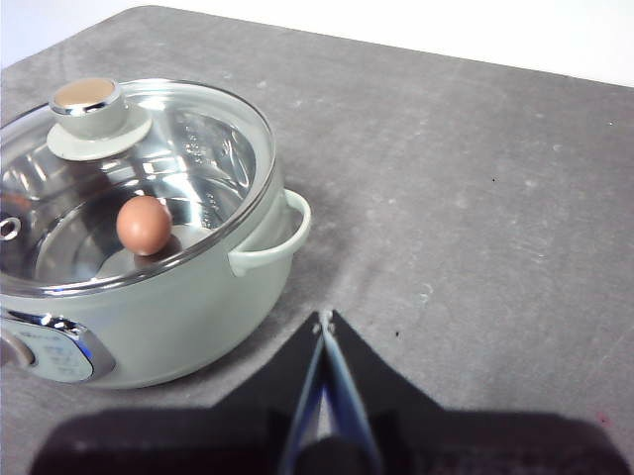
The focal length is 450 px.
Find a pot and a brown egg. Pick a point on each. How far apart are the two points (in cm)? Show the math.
Pot: pixel (100, 316), depth ≈ 26.6 cm
Brown egg: pixel (144, 220), depth ≈ 36.1 cm
Gap across the image ≈ 6.2 cm
Depth gap = 36.1 - 26.6 = 9.5 cm
Straight-line distance = √(gap across the image² + depth gap²) = √(6.2² + 9.5²) = 11.3 cm
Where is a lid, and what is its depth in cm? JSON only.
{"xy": [185, 143], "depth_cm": 40.9}
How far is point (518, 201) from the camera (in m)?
0.484
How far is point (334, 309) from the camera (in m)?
0.399
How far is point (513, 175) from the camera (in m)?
0.513
